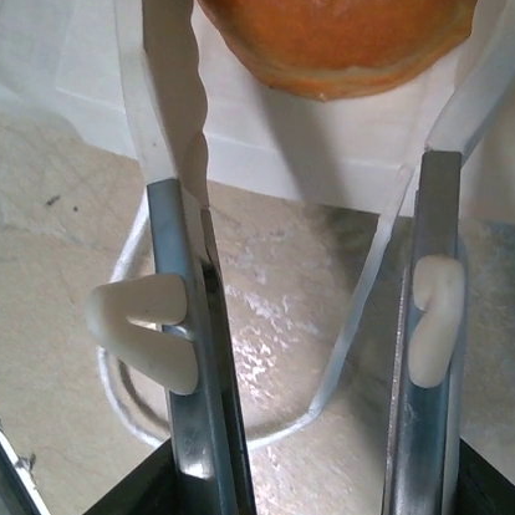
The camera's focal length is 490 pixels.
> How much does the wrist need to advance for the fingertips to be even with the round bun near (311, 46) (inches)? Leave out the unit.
2.6
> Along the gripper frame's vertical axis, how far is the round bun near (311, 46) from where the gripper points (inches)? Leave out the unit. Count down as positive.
-2.8
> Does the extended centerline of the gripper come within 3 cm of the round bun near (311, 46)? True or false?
false
